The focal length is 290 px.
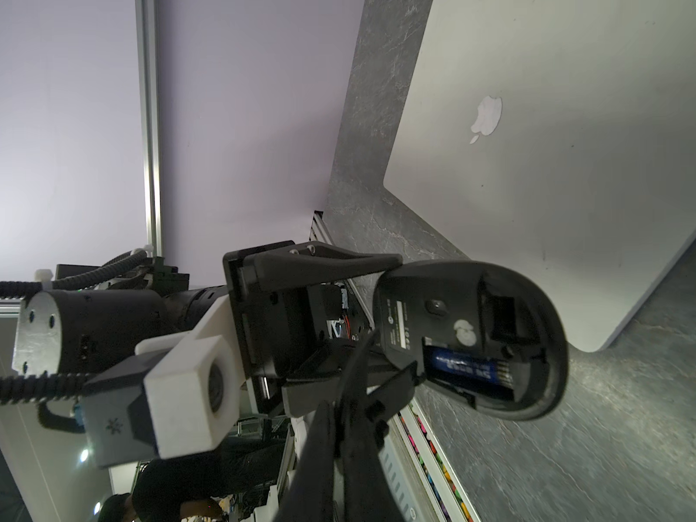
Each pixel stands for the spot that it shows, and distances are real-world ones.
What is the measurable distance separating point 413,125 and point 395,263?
0.277m

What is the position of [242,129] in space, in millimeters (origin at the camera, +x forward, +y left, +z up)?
(608, 227, 262)

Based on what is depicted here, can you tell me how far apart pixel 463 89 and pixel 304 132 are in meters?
0.429

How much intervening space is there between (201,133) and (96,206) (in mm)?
269

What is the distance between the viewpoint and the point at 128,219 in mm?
624

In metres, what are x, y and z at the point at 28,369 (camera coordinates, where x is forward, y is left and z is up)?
(0.144, 0.165, -0.052)

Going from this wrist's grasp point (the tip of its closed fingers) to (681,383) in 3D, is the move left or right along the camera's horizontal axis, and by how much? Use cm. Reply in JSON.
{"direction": "right", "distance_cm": 16.7}

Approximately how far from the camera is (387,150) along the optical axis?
428mm

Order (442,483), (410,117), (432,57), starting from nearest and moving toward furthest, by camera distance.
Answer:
(442,483)
(432,57)
(410,117)

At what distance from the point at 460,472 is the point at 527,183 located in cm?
24.1

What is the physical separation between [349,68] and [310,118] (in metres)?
0.123

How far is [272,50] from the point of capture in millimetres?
556

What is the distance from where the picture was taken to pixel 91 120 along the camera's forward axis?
0.522m

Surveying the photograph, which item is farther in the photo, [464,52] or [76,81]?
[76,81]

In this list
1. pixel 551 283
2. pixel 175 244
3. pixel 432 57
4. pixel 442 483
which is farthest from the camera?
pixel 175 244

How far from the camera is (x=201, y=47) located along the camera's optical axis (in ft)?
1.728

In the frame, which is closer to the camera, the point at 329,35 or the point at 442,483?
the point at 442,483

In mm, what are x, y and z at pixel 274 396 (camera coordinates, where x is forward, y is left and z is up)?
(165, 42, -71)

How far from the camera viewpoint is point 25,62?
460 millimetres

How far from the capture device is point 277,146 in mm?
640

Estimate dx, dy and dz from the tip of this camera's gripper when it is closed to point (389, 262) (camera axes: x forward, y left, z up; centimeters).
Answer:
(3.5, -2.2, 4.8)

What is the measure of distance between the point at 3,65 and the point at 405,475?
2.774 ft

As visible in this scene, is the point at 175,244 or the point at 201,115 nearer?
the point at 201,115

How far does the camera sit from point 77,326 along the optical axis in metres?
0.145

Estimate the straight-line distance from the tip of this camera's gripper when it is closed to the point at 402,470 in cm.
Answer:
32.8

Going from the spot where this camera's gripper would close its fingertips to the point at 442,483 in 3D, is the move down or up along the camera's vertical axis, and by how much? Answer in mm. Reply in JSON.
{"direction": "down", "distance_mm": 158}

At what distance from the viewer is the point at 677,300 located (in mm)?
154
